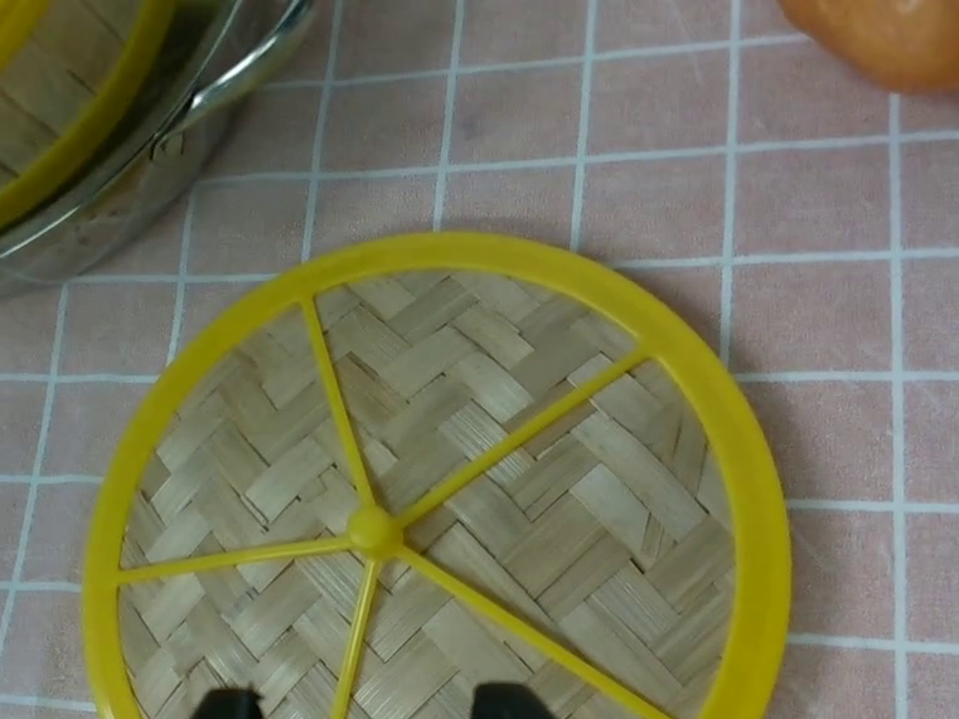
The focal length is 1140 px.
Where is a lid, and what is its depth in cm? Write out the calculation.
Pixel: (500, 503)
Edge pixels: (85, 569), (792, 569)
Apparent size = 792 − 85 = 707 px
Real size ≈ 22.4 cm
Depth = focal length × real size ÷ apparent size = 1140 × 22.4 ÷ 707 = 36.1 cm
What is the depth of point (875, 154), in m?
0.356
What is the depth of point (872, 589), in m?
0.323
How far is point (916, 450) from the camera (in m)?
0.329
